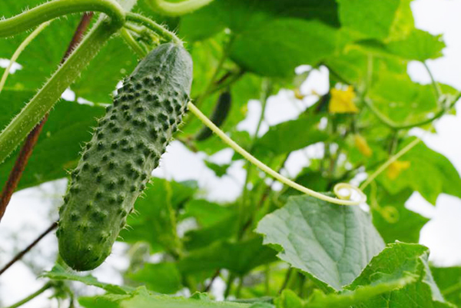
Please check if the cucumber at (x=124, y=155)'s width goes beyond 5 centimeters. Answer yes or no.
No
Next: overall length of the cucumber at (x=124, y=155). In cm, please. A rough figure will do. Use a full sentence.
From one end to the other, the cucumber at (x=124, y=155) is roughly 10 centimeters.
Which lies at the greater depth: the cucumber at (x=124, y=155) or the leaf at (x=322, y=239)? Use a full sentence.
Between the cucumber at (x=124, y=155) and the leaf at (x=322, y=239), the more distant from the lens is the leaf.
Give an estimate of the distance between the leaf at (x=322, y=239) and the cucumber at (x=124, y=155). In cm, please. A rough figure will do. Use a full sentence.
A string stretched from the leaf at (x=322, y=239) to the cucumber at (x=124, y=155) would measure 16 centimeters.
